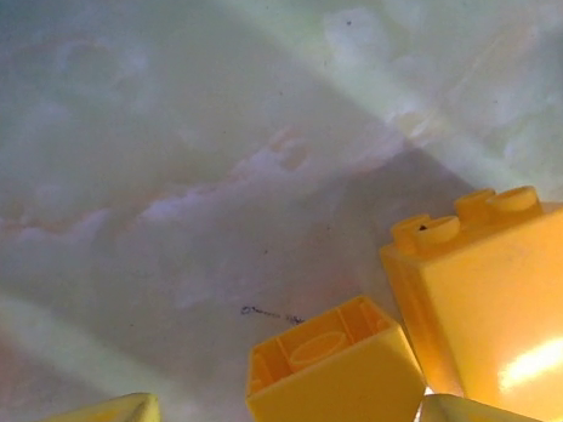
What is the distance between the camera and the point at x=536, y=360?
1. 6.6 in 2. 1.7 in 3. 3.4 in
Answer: 3
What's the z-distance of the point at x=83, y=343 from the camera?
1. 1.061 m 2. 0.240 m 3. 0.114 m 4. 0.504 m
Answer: 3
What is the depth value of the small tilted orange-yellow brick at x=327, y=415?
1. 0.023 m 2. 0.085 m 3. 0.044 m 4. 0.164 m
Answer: 2
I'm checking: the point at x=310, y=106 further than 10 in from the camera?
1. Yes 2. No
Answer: 2
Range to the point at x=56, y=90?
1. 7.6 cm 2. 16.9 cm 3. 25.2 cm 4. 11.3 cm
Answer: 4
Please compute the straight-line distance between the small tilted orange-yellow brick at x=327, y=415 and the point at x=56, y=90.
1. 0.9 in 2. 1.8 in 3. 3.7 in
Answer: 3
